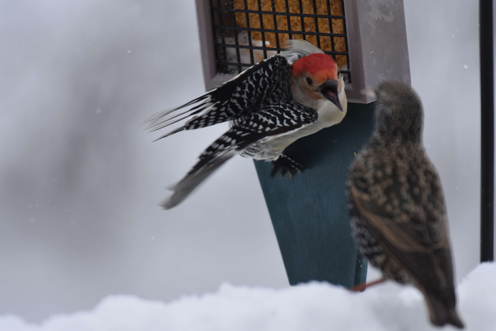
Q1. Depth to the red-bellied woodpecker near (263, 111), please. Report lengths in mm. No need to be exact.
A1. 631 mm.

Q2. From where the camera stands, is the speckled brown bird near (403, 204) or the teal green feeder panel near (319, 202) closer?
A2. The speckled brown bird.

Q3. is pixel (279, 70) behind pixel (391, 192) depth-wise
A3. Yep.

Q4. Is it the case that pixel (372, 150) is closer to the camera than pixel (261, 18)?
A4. Yep.

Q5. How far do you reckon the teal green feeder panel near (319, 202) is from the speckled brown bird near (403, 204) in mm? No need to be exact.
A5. 192 mm.

